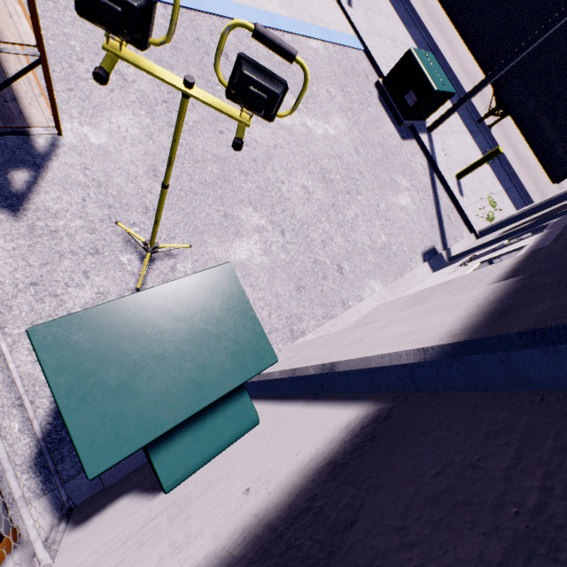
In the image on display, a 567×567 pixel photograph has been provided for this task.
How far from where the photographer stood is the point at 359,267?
5.34m

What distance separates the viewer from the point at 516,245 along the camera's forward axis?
15.0ft

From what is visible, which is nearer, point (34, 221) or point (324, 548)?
point (324, 548)

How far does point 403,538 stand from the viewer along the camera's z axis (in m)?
0.76

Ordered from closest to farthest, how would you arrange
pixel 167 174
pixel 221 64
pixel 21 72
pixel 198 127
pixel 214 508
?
pixel 214 508 → pixel 167 174 → pixel 21 72 → pixel 198 127 → pixel 221 64

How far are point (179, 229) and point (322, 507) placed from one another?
11.8 feet

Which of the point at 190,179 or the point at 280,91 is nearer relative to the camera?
the point at 280,91

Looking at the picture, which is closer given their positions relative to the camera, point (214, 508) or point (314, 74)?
point (214, 508)

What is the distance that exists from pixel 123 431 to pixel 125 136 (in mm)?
3897

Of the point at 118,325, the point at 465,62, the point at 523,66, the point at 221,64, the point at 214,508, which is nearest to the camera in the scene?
the point at 214,508

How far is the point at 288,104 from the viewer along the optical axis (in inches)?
234

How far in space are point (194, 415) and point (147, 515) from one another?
553 mm

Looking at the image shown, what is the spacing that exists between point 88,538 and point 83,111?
4568mm

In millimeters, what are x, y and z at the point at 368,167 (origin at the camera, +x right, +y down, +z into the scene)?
(1978, -2703, 6629)

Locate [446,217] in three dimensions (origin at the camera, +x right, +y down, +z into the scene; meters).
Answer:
(4.45, -1.80, 7.71)

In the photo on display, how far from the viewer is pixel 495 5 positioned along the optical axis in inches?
382

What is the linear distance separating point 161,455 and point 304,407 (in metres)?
0.97

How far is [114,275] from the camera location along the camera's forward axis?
3283mm

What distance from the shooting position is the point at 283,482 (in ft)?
4.19

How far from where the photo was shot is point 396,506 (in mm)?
862

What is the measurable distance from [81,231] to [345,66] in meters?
8.05

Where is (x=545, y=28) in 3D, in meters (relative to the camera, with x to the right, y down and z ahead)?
(5.77, -5.62, 6.25)

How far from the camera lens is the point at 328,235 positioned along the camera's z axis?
5.23 metres
